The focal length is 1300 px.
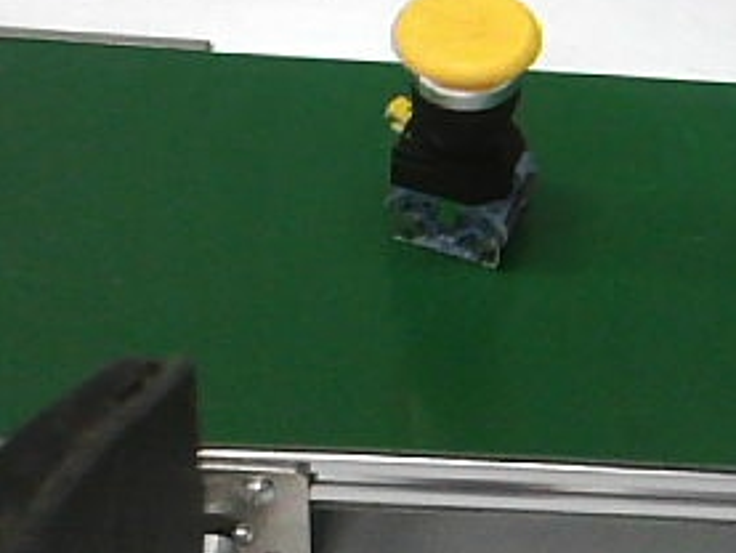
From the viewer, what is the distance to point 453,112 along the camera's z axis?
33.1 cm

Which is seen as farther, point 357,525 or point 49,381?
point 357,525

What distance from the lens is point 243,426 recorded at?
13.33 inches

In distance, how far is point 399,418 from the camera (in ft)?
1.11

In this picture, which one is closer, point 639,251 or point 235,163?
point 639,251

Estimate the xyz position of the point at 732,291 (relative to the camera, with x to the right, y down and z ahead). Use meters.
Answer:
(0.102, 0.005, 0.360)

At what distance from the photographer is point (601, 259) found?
0.37 metres

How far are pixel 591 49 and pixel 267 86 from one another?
0.569 feet

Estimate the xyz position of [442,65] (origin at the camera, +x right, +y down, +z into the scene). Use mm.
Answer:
(18, -51, 316)

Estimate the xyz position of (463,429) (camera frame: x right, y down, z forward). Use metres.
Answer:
(0.024, 0.038, 0.335)

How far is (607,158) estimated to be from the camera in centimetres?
39.5

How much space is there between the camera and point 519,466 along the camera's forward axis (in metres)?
0.33

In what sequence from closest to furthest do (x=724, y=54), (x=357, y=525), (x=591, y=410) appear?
1. (x=591, y=410)
2. (x=357, y=525)
3. (x=724, y=54)

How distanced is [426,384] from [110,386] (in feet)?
0.80

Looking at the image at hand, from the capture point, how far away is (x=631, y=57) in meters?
0.53

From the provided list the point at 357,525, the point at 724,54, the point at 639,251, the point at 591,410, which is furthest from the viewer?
the point at 724,54

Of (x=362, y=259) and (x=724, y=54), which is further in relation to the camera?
(x=724, y=54)

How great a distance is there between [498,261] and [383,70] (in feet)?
0.29

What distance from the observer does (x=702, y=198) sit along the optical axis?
15.09 inches

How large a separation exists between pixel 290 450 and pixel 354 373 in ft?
0.09

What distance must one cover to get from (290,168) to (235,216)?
0.02 metres

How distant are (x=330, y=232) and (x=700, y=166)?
115 mm

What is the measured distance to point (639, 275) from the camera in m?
0.36
